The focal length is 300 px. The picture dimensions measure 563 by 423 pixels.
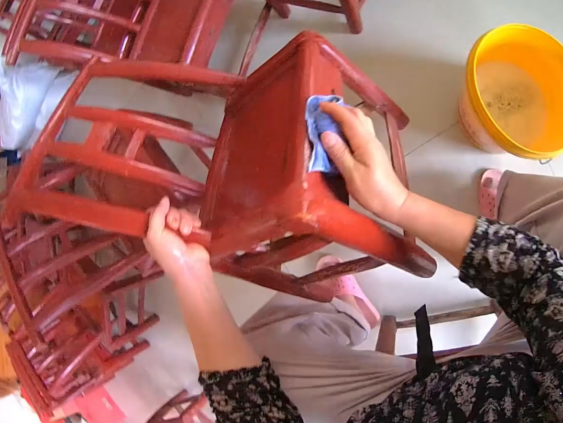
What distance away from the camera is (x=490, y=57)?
19.64 inches

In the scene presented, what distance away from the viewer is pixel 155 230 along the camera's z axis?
13.86 inches

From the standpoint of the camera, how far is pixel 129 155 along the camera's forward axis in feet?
1.516

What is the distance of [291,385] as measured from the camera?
36.8 centimetres

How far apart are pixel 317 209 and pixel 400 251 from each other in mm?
158

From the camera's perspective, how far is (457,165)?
66.2cm

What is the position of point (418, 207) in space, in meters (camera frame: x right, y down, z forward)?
(0.146, -0.004, 0.293)

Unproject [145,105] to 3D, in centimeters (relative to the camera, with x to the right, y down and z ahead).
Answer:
(-57.2, -42.1, 106.6)

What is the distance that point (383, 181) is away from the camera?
292 mm

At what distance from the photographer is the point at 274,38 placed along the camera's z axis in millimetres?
769

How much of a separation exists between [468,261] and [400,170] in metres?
0.249

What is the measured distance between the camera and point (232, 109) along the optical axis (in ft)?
1.788

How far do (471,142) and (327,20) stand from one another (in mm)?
583

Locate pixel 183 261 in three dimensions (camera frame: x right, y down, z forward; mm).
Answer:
(-124, 62, 354)

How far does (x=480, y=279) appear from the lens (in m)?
0.267
